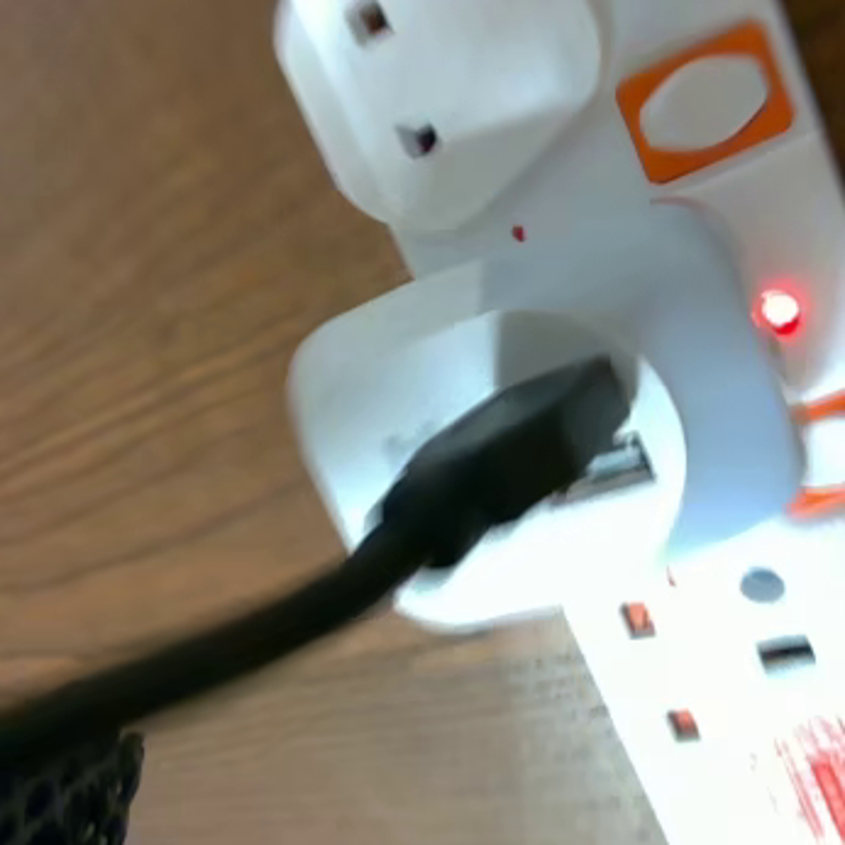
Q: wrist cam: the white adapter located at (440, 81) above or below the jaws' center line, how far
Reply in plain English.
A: You need 6.9 cm up.
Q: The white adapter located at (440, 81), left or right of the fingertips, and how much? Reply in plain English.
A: 0.7 cm to the left, approximately.
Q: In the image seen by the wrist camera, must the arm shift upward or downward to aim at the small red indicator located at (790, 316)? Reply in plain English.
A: Up, in its own frame.
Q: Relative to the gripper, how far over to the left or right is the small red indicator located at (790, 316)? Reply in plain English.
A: It's 4.4 cm to the right.
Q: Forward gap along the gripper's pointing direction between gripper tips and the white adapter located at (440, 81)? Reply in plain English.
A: 5.3 cm from the fingertips.
